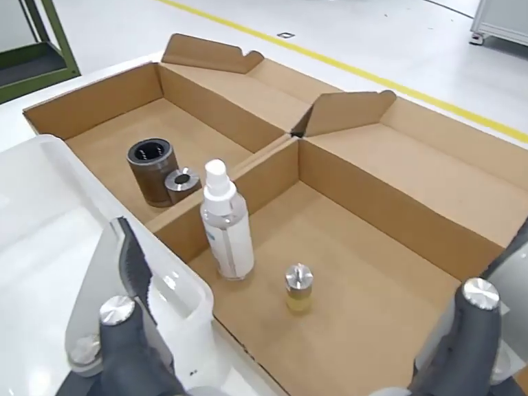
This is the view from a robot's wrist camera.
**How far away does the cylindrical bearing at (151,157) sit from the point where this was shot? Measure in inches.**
15.7 in.

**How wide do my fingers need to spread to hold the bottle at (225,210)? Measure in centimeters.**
Approximately 3.7 cm.

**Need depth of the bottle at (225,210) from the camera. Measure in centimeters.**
Close to 27.3 cm.

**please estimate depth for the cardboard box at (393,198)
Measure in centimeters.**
Its depth is about 35.7 cm.

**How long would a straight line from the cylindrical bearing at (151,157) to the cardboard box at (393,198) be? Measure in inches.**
It comes to 11.4 in.

